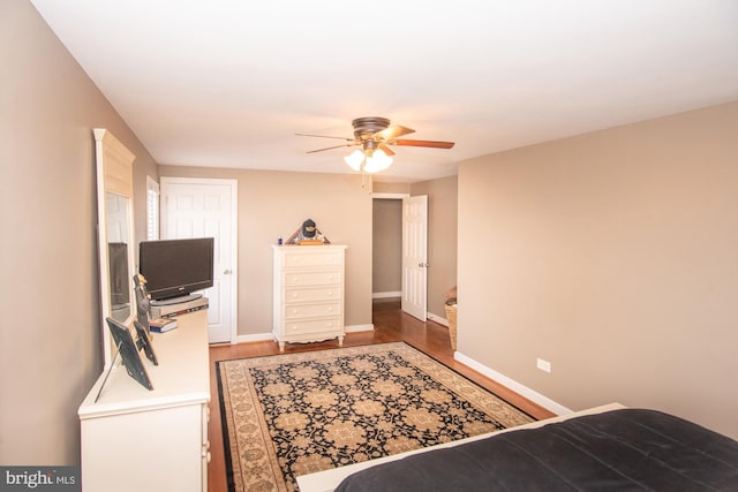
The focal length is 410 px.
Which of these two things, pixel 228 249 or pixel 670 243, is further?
pixel 228 249

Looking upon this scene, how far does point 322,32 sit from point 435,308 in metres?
5.67

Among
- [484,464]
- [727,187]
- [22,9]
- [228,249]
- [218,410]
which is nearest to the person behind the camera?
[22,9]

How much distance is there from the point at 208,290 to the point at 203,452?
367 centimetres

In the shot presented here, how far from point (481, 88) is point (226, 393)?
3373 millimetres

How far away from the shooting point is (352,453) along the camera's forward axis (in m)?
2.85

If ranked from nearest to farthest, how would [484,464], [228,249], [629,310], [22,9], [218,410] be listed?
[22,9]
[484,464]
[629,310]
[218,410]
[228,249]

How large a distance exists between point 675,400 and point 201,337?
10.2ft

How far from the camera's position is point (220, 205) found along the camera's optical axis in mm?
5273

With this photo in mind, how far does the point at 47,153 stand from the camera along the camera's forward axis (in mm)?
1441

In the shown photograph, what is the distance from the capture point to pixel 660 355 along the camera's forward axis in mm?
2711

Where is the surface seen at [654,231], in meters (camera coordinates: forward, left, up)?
(2.73, -1.91, 0.10)

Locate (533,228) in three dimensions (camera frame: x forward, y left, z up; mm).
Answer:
(3713, -1497, 158)

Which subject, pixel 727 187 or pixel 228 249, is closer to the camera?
pixel 727 187

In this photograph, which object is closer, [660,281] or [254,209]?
[660,281]

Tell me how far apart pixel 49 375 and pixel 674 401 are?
3360 millimetres

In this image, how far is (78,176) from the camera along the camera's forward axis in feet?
5.80

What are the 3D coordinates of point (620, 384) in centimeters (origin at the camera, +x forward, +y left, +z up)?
(296, -183, -101)

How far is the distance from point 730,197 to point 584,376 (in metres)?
1.63

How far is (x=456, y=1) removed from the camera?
1296 millimetres

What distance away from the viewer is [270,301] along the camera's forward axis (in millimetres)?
5566

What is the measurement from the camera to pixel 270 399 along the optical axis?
145 inches

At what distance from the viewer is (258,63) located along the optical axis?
182 cm
